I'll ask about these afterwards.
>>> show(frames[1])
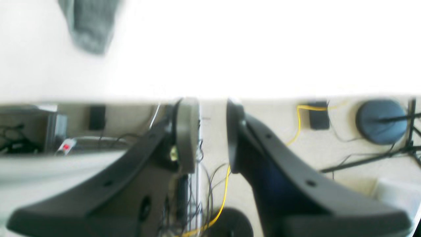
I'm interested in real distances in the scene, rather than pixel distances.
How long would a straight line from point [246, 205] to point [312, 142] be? ~41.7 cm
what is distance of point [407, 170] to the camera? ~78.3 cm
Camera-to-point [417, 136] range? ~78.2 cm
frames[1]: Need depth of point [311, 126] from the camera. ~82.4 cm
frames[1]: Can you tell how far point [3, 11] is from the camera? ~21.5 cm
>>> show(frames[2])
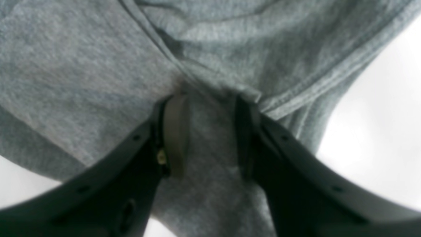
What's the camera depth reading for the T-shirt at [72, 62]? ~11.6 cm
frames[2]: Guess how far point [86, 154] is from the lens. ~12.4 cm
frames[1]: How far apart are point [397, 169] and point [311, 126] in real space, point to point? ~42.0 cm
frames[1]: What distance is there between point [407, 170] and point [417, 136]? ~15.7 cm
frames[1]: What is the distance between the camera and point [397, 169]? ~78.8 cm
